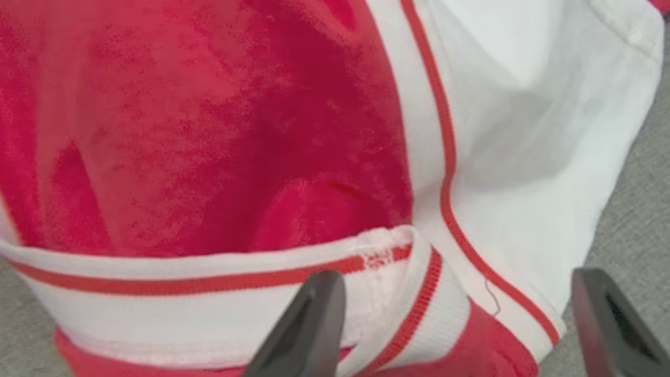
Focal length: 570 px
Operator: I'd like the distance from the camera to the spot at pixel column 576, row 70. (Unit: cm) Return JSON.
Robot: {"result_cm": 17.0}
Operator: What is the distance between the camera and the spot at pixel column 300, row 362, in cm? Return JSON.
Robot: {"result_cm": 8.2}
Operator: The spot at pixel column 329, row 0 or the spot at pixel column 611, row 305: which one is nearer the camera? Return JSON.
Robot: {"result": "spot at pixel column 611, row 305"}
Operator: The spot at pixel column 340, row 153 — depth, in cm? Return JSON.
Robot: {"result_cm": 13.7}
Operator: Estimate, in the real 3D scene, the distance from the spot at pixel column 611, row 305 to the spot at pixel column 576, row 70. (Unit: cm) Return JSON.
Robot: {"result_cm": 10.5}
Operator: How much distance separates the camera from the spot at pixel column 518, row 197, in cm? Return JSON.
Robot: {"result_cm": 16.8}
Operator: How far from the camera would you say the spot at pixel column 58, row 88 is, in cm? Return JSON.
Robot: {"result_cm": 14.7}
